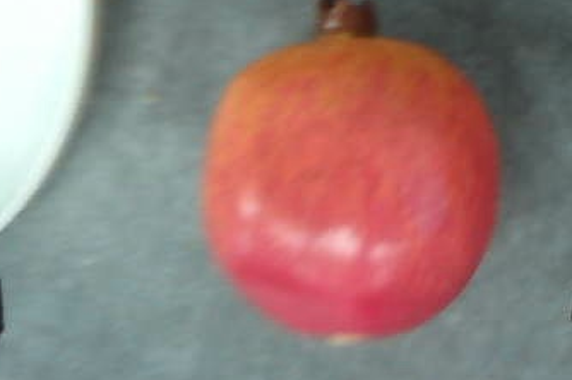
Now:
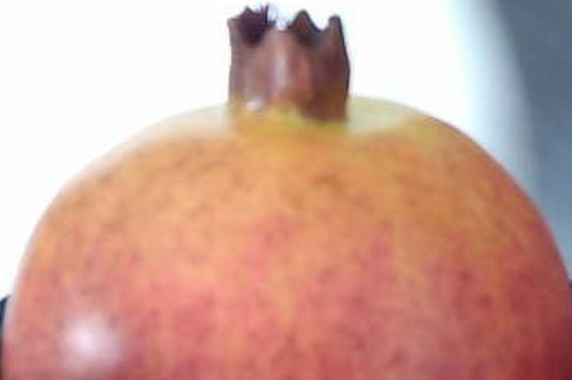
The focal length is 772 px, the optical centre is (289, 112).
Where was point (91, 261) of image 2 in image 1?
moved
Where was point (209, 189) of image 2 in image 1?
moved
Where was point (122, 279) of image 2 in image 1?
moved
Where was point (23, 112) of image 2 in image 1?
out of view
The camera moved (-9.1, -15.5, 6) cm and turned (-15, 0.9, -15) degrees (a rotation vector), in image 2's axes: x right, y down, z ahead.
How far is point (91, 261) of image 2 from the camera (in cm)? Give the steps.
Match in image 1: it moved, so can't triangulate
Depth by eye: about 7.5 cm
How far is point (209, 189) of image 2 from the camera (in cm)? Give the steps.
Match in image 1: it moved, so can't triangulate
Depth by eye: about 7.5 cm
